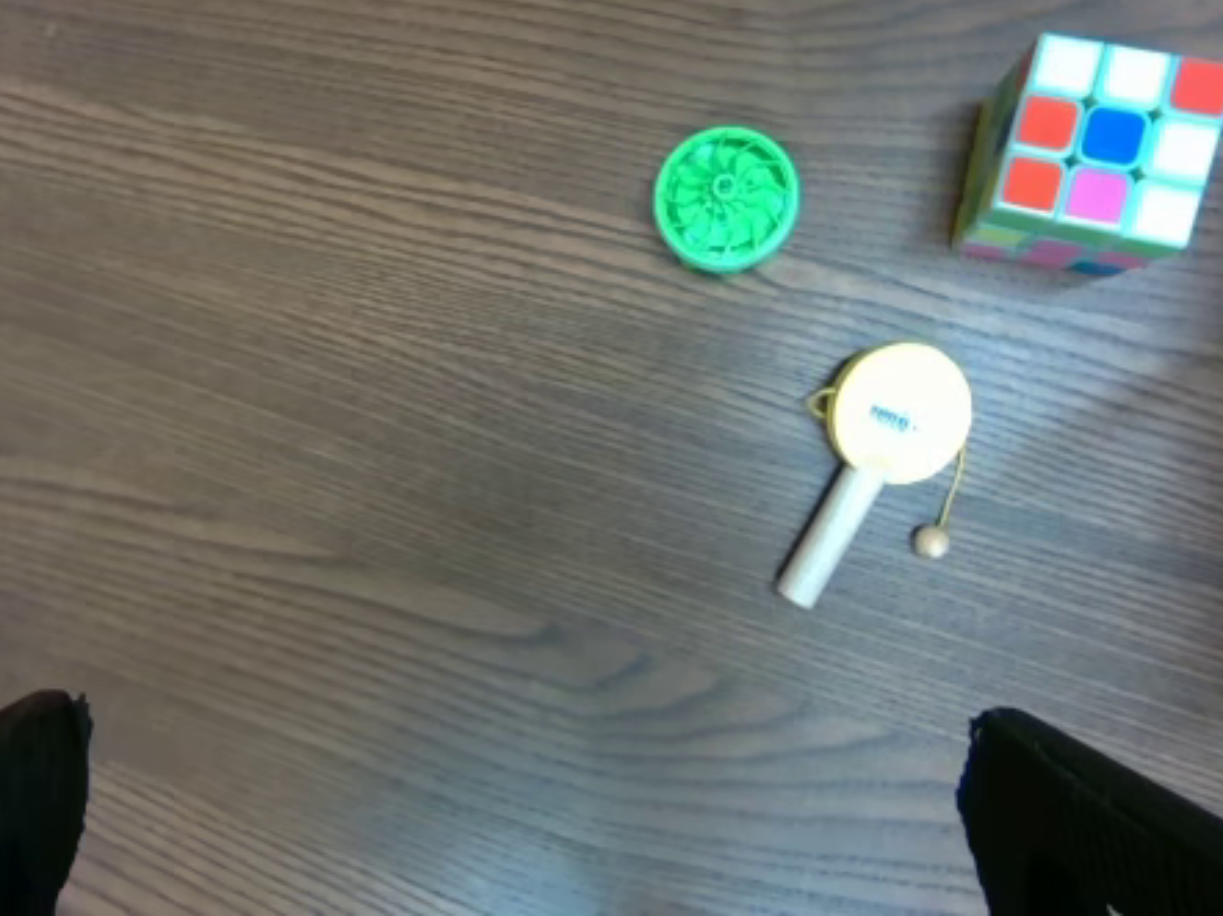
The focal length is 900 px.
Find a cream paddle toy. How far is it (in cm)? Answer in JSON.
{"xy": [881, 446], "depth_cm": 31.6}
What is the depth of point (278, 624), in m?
0.379
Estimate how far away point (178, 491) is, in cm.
39.0
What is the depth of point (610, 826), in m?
0.349
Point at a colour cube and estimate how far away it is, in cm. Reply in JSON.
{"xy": [1099, 153], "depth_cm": 26.7}
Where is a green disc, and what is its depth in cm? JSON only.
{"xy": [726, 197], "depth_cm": 32.3}
